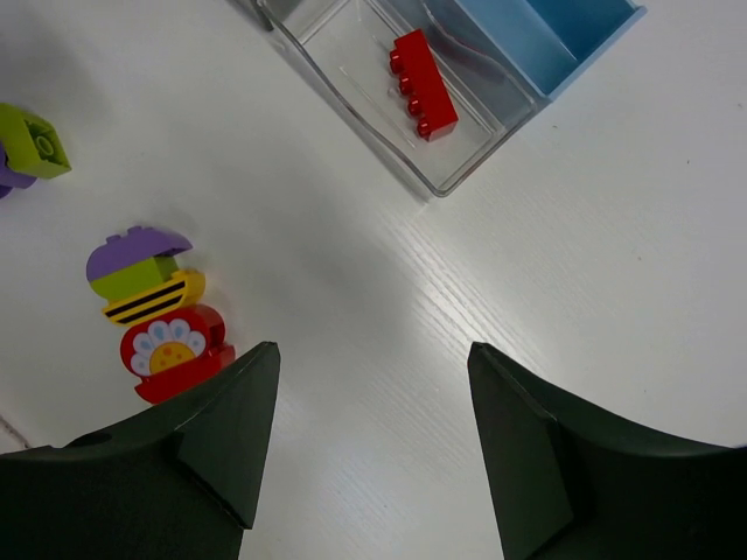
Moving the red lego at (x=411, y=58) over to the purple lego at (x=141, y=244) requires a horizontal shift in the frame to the left.
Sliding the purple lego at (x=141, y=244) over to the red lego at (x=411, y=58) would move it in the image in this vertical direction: up.
